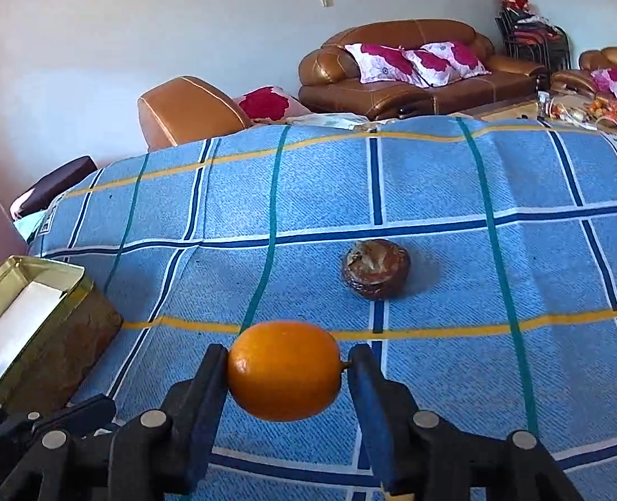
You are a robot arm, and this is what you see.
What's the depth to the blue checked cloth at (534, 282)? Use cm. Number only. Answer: 17.9
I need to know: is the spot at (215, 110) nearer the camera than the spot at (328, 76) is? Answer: Yes.
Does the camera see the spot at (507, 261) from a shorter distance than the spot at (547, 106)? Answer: Yes.
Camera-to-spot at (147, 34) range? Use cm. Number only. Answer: 178.6
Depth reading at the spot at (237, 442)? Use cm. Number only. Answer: 14.4
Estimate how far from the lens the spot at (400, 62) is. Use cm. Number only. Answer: 200.9
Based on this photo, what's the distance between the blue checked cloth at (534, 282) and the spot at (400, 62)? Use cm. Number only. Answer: 228.8
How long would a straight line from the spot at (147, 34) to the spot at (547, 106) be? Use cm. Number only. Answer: 237.7
